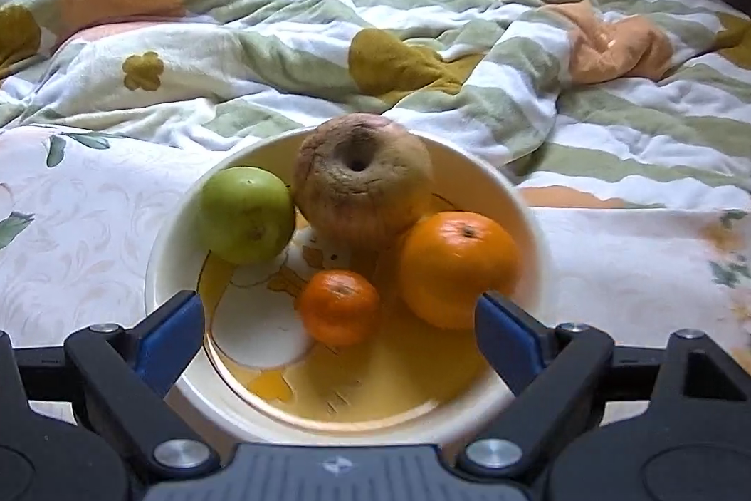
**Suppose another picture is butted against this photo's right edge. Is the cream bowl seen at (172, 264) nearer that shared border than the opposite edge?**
no

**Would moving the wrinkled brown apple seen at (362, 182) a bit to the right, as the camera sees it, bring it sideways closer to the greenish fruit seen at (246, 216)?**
no

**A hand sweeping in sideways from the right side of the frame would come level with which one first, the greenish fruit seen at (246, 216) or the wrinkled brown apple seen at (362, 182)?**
the wrinkled brown apple

